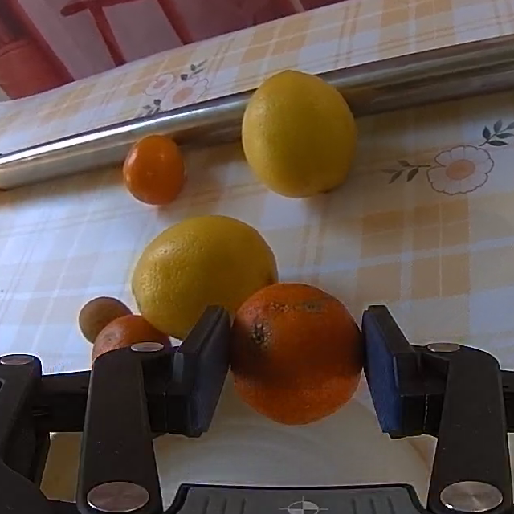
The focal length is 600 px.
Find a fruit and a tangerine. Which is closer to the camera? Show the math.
Fruit: pixel (299, 124), depth ≈ 26.7 cm
Tangerine: pixel (156, 165), depth ≈ 33.2 cm
Depths: 26.7 < 33.2
Answer: fruit
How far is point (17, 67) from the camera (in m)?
0.959
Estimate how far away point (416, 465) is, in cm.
16.5
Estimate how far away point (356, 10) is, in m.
0.418
